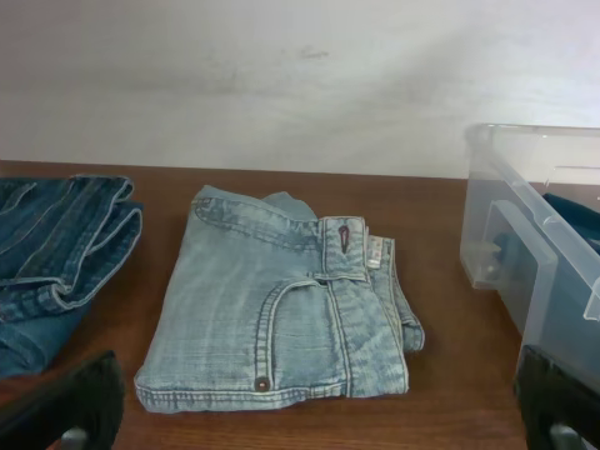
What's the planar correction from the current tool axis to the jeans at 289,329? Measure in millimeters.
left 22 mm; down 116 mm
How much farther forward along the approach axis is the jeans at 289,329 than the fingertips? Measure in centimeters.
15.1 cm
